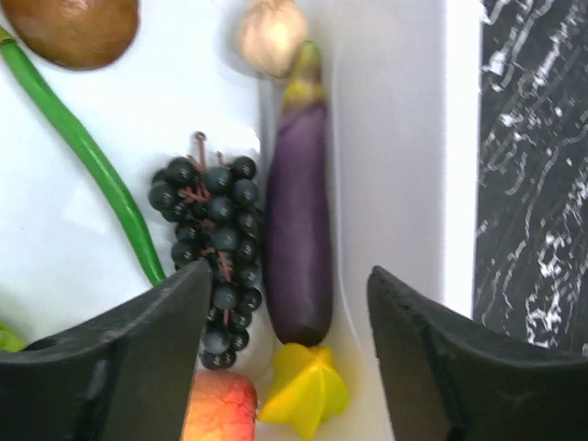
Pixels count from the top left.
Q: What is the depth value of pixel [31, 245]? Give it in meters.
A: 0.253 meters
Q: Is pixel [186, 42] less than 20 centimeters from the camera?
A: no
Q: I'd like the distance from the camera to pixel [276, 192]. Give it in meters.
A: 0.261 meters
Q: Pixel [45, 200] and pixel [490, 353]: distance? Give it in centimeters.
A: 26.9 centimeters
